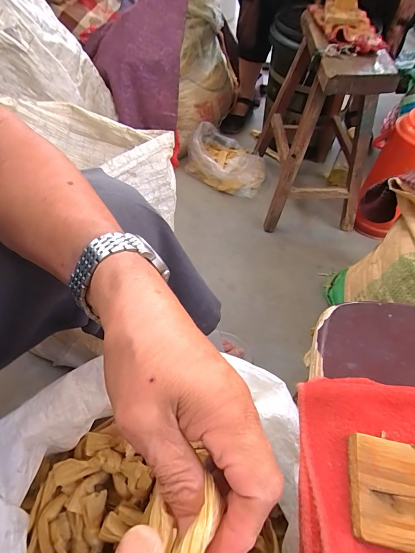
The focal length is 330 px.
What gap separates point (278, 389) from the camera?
11.79 inches

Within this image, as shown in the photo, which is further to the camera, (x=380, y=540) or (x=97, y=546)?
(x=97, y=546)

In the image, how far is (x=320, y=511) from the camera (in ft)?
0.704

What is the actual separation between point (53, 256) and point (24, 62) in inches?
30.65

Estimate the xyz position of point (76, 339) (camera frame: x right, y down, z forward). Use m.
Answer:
(-0.247, 0.119, 0.624)

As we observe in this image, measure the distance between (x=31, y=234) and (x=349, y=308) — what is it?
0.914 ft

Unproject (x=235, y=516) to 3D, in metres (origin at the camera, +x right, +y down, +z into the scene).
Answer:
(0.013, 0.108, 0.148)

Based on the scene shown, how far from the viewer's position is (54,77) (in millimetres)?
819

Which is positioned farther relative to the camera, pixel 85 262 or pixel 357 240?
pixel 357 240

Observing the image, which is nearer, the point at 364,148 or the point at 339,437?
the point at 339,437

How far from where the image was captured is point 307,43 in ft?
2.718

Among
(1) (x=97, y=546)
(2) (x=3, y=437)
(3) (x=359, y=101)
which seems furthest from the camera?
(3) (x=359, y=101)

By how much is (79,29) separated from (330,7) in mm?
1051

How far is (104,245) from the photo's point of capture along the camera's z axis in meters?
0.207

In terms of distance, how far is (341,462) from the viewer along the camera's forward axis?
23.0 centimetres

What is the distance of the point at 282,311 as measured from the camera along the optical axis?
0.825m

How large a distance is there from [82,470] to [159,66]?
1.056m

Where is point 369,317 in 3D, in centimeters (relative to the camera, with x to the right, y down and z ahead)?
(15.0, 3.9, 30.5)

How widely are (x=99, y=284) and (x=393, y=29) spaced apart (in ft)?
4.306

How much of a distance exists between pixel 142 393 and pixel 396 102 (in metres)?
1.572

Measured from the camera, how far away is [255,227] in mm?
996

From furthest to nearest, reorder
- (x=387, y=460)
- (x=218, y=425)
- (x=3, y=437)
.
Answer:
(x=3, y=437)
(x=387, y=460)
(x=218, y=425)

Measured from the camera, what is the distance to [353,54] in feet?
2.243
